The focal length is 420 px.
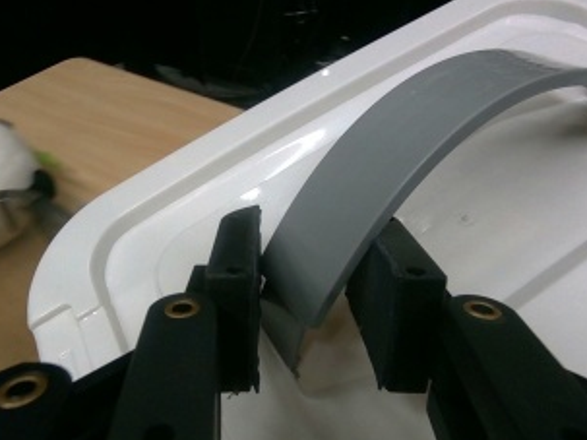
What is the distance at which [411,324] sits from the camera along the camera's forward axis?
0.075 metres

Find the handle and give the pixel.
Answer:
(407, 146)

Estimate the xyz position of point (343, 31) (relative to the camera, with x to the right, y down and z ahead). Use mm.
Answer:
(236, -892, 2026)

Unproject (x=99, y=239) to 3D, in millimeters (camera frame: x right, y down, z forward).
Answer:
(-57, 6, 120)

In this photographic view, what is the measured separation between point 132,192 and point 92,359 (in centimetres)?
5.9

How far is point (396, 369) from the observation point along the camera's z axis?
7.9cm

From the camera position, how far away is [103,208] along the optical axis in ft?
0.428

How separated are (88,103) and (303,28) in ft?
4.835

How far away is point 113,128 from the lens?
1.617 feet

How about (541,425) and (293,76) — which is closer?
(541,425)

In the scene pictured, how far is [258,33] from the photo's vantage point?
144.7 cm

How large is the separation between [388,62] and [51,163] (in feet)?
1.335

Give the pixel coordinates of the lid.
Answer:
(553, 225)

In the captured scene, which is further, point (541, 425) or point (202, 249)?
point (202, 249)

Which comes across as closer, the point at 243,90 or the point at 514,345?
the point at 514,345

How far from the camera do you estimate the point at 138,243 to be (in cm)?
12.7

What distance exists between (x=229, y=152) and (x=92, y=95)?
491 millimetres

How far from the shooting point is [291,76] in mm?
1802

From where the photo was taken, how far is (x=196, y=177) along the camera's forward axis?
0.467ft
